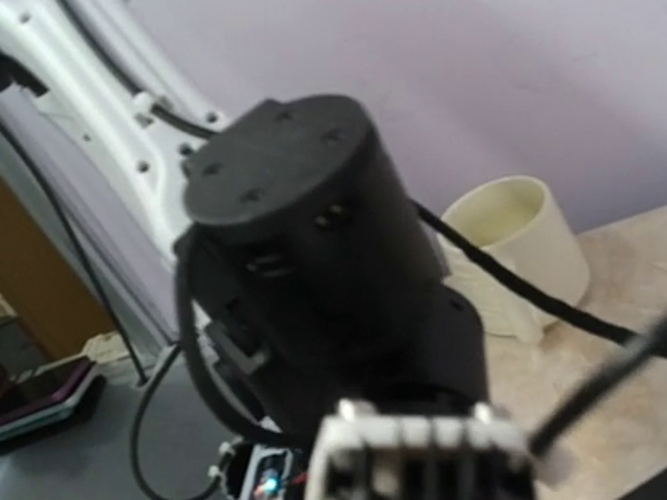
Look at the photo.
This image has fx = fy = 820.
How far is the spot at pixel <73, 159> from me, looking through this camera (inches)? around 30.0 inches
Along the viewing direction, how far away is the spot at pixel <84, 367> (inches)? around 33.7 inches
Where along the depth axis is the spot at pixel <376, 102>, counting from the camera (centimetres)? around 68.9 centimetres
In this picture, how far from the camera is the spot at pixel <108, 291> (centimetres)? around 83.7 centimetres
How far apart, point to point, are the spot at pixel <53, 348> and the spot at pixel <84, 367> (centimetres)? around 110.2 centimetres
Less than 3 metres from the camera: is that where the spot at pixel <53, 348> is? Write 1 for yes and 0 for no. 1
